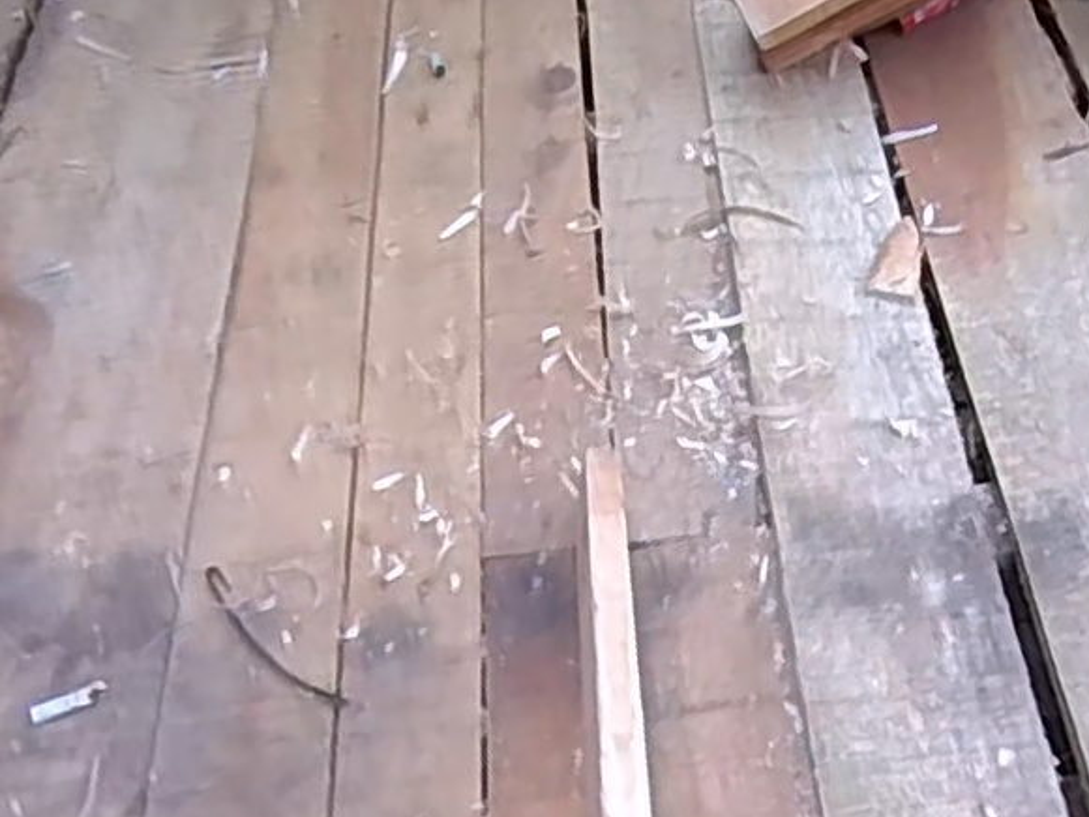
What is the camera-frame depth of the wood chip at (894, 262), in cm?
76.9
